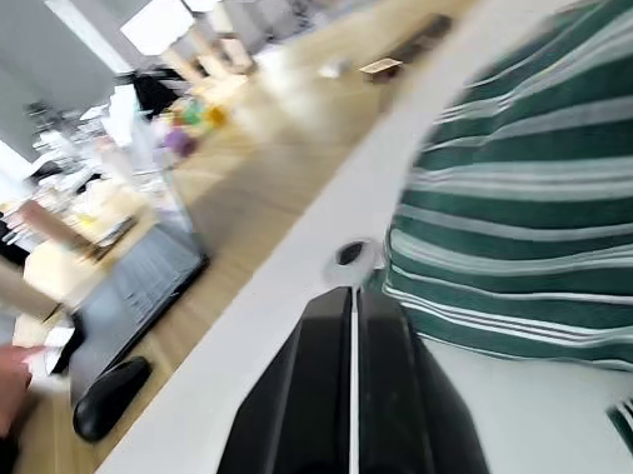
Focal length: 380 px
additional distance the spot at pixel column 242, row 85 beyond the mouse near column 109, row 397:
76.7 cm
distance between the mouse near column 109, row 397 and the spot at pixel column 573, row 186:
46.4 cm
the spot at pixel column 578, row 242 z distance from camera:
12.7 cm
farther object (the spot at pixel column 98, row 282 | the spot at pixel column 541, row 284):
the spot at pixel column 98, row 282
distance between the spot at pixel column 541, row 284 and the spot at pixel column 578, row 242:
2.3 cm
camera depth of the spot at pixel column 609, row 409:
16.1 cm
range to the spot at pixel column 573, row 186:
12.2 cm
